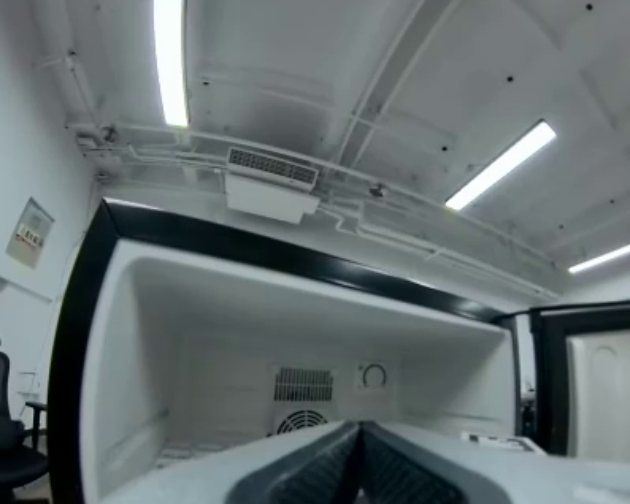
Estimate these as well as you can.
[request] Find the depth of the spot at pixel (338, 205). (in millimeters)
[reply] 2746 mm from the camera.
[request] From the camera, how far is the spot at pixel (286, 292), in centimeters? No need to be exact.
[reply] Close to 15 cm.
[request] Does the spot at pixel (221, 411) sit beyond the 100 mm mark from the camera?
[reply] yes
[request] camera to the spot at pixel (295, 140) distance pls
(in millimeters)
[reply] The spot at pixel (295, 140) sits about 2592 mm away.
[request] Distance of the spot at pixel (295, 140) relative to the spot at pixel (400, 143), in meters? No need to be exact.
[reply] approx 1.14 m
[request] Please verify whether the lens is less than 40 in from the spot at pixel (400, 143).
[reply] no
